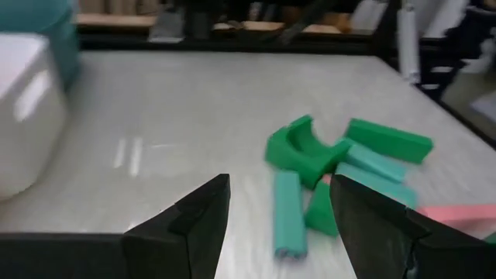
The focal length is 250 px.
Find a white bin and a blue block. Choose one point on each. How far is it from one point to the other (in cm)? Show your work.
White bin: pixel (33, 112), depth ≈ 20.9 cm
Blue block: pixel (290, 232), depth ≈ 19.2 cm
Offset in the image plane ≈ 23.2 cm
Depth offset = 20.9 - 19.2 = 1.7 cm
Straight-line distance = sqrt(offset in the image plane^2 + depth offset^2) = sqrt(23.2^2 + 1.7^2) = 23.3 cm
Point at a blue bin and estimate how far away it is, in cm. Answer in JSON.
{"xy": [42, 16], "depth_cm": 33.7}
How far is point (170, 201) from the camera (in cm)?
21.9
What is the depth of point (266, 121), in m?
0.32
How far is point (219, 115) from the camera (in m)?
0.32
